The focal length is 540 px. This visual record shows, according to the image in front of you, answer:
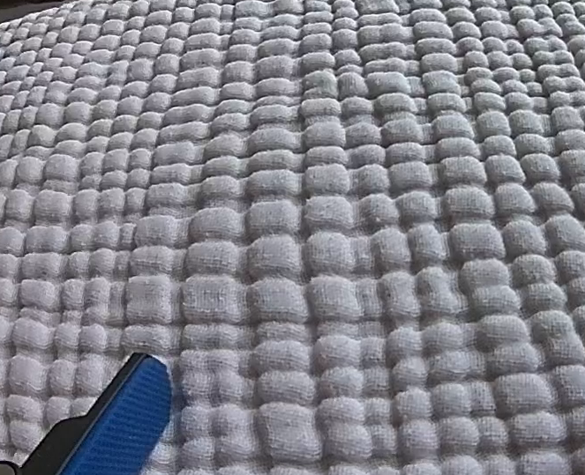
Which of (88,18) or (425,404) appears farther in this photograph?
(88,18)

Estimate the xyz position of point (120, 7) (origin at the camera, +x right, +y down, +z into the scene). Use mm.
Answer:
(-77, -96, 212)

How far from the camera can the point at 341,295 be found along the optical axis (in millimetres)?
123

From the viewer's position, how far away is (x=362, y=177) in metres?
0.140

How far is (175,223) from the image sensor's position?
0.471 feet

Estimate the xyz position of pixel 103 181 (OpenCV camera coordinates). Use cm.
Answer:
(-5.7, -1.6, 15.8)

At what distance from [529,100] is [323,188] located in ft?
0.214

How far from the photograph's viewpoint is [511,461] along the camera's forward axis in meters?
0.095

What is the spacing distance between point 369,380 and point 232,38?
12.9 cm

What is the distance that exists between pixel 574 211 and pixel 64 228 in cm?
13.9

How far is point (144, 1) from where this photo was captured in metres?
0.210

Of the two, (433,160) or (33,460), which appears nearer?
(33,460)

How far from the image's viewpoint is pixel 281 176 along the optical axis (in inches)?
5.73

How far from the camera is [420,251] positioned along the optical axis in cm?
12.6

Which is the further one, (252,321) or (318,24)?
(318,24)

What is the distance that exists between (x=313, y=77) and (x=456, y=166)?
5.5 cm

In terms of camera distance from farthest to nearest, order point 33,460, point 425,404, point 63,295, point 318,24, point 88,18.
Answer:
point 88,18 → point 318,24 → point 63,295 → point 425,404 → point 33,460

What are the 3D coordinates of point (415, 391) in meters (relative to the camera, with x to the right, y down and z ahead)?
(0.024, 0.032, 0.108)

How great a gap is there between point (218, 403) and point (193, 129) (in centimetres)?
8.3

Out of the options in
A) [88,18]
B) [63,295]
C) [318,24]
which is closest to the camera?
[63,295]

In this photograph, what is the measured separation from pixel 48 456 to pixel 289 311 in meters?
0.063

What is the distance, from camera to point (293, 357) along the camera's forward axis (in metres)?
0.117

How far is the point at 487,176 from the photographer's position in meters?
0.134
